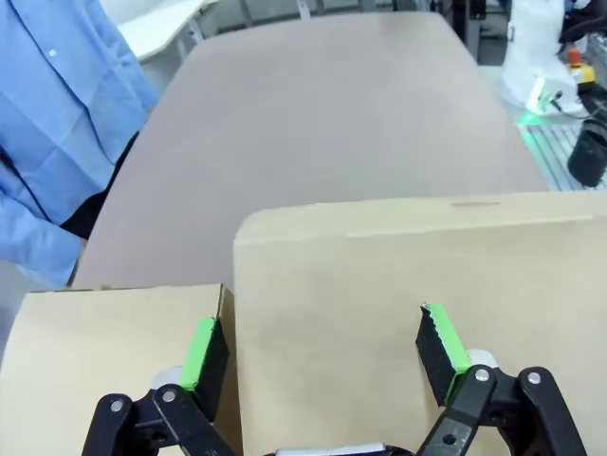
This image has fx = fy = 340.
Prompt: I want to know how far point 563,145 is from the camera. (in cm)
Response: 53.9 centimeters

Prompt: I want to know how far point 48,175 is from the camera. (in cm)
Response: 46.1 centimeters

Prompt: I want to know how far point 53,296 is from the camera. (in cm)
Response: 26.2 centimeters

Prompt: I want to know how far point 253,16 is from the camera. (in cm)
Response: 205.0 centimeters

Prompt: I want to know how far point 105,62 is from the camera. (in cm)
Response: 53.1 centimeters

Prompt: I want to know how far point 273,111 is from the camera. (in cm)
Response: 49.7 centimeters

